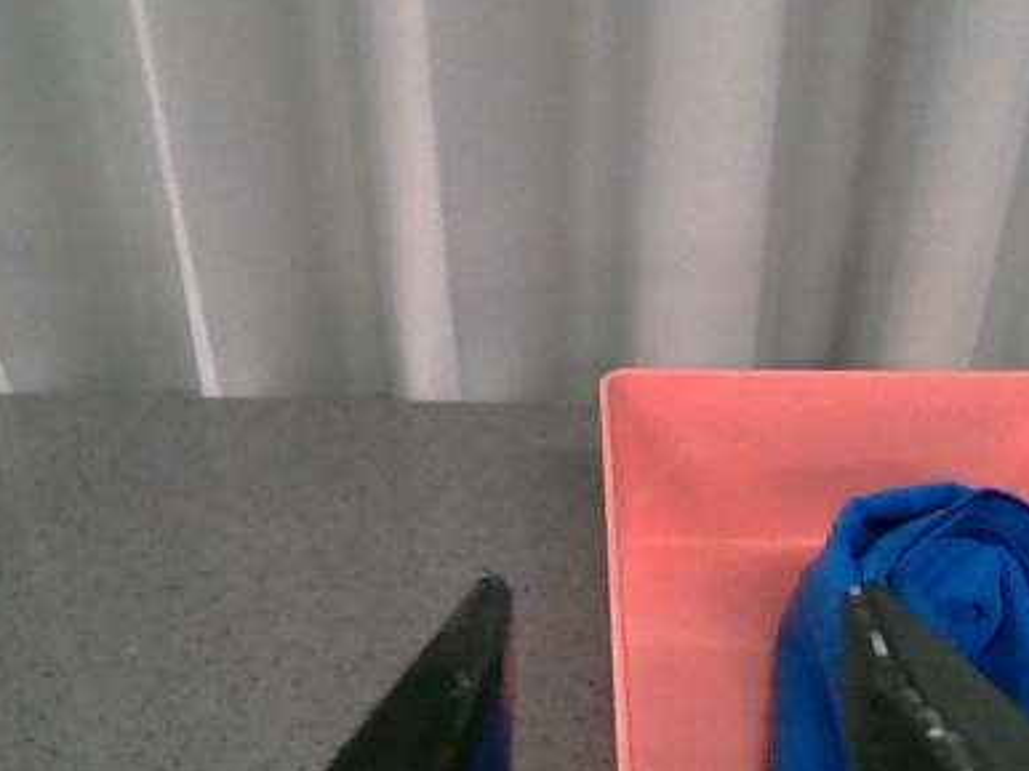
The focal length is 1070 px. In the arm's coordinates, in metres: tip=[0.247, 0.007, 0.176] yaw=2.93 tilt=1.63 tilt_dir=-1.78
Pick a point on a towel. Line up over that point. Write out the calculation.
Towel: pixel (974, 558)
Going straight down, the gripper lands: below the image
Offset right in the image ≈ 0.158 m
Offset up in the image ≈ 0.284 m
Image right, in the arm's axes = (cos(yaw), sin(yaw)) = (cos(2.93), sin(2.93)) = (-0.978, 0.210)
Image up, in the arm's axes = (-sin(yaw), cos(yaw)) = (-0.210, -0.978)
Move = offset right × image right + offset up × image up = 0.158 × (-0.978, 0.210) + 0.284 × (-0.210, -0.978) = (-0.214, -0.245) m
Target = tip + move = (0.247, 0.007) + (-0.214, -0.245) = (0.033, -0.238) m
Length of the move = √((-0.214)² + (-0.245)²) = 0.325 m
Lined up already (within 0.02 m)? 0.325 ≥ 0.02, so no
